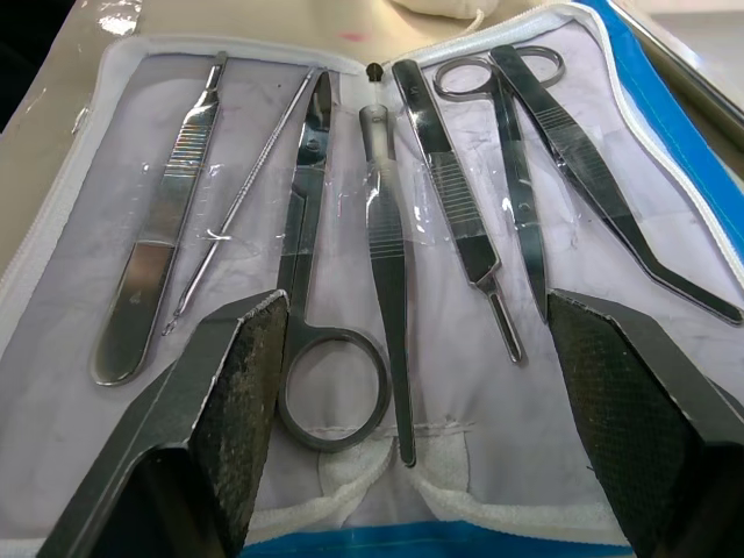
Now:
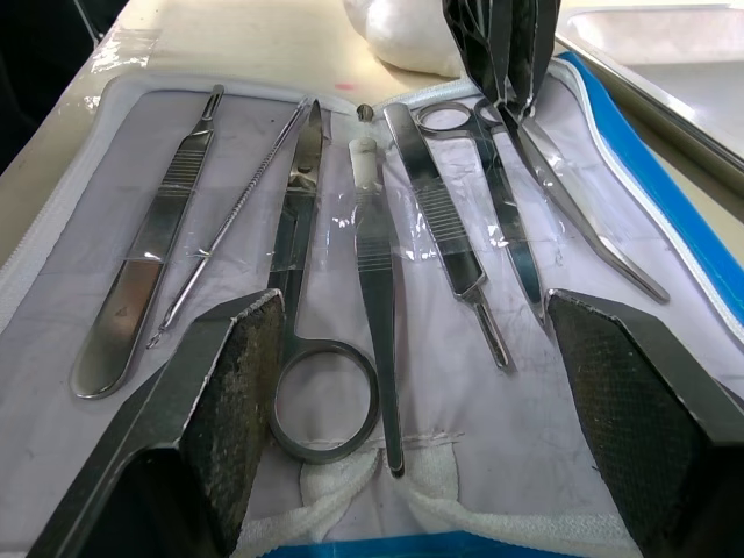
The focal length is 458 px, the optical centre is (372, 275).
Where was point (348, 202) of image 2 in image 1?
[358, 178]
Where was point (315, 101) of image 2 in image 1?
[322, 72]
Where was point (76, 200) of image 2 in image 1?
[82, 180]
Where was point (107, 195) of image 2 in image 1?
[113, 174]
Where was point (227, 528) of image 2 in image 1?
on the gripper
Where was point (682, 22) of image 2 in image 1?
out of view
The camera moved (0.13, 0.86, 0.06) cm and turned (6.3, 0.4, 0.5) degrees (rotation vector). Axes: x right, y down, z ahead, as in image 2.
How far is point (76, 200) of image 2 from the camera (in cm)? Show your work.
In image 1: (82, 180)
Lens distortion: small
Without the rotation = (82, 180) rotated by (-6.3, -0.4, -0.5) degrees = (82, 234)
Parallax in y = 234 - 200 = 34 px
Pixels from centre = 234 - 275 = -41 px
Depth = (focal length × move down - pixels from centre × move ahead) / parallax = (458 × 0.86 - (-41) × 0.06) / 34 = (393.88 - (-2.46)) / 34 = 396.34 / 34 = 11.7 cm
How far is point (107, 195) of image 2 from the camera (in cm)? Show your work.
In image 1: (113, 174)
Lens distortion: small
Without the rotation = (113, 174) rotated by (-6.3, -0.4, -0.5) degrees = (113, 228)
Parallax in y = 228 - 195 = 33 px
Pixels from centre = 228 - 275 = -47 px
Depth = (focal length × move down - pixels from centre × move ahead) / parallax = (458 × 0.86 - (-47) × 0.06) / 33 = (393.88 - (-2.82)) / 33 = 396.7 / 33 = 12.0 cm
